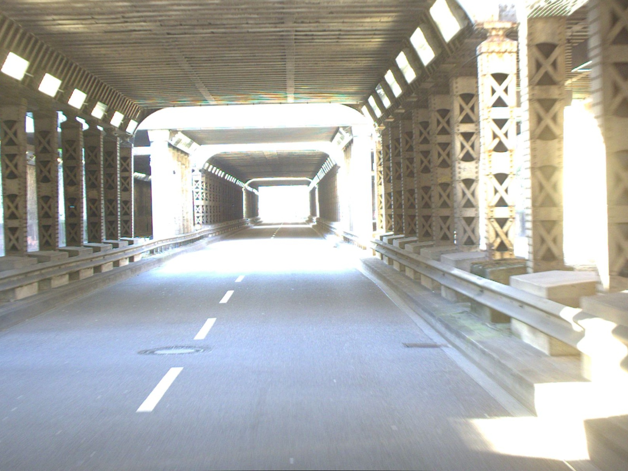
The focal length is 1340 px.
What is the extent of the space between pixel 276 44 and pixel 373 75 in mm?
7161

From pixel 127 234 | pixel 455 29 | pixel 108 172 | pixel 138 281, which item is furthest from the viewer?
pixel 127 234

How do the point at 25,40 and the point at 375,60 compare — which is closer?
the point at 25,40

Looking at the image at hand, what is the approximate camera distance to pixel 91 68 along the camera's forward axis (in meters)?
29.2

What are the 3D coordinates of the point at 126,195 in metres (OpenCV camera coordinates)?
(-5.21, -1.11, 37.45)

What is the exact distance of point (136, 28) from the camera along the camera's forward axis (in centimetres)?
2362

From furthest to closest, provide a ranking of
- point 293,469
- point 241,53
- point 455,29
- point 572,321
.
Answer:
point 241,53 → point 455,29 → point 572,321 → point 293,469

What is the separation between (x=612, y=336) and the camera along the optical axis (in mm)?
9703

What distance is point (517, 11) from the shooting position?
17833mm

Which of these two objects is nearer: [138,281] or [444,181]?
[444,181]

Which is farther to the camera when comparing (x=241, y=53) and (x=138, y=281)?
(x=138, y=281)

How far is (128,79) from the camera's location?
32.5m

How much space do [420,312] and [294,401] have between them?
8.88 meters

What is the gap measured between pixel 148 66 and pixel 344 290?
329 inches

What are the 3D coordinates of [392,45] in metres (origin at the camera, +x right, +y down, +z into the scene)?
(1.58, -3.81, 27.09)

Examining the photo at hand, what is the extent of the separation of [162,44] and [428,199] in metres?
8.08

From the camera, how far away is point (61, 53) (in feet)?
85.0

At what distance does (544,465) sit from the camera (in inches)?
322

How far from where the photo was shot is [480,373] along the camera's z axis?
42.0ft

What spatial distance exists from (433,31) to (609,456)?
14591 mm

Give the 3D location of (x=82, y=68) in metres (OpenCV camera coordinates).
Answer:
(-4.85, -3.49, 28.18)

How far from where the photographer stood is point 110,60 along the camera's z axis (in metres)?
28.2

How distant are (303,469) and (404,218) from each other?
29.6 meters
